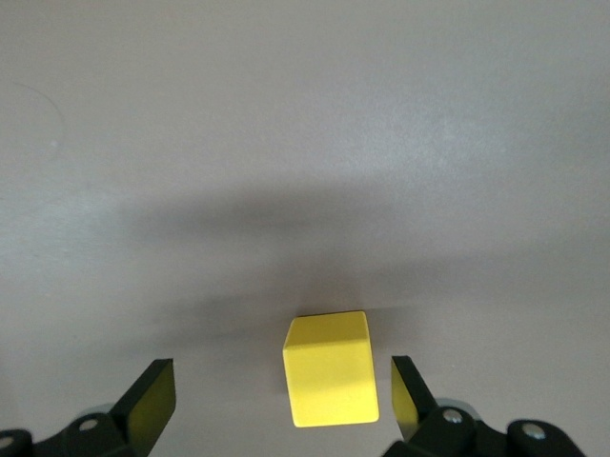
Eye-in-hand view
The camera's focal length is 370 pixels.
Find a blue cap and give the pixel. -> I can't spot any blue cap.
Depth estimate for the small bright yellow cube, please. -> 20.6 cm
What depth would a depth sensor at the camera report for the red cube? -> I'd need a view that shows the red cube, and this one doesn't.
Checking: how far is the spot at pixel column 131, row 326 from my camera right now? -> 26.3 cm
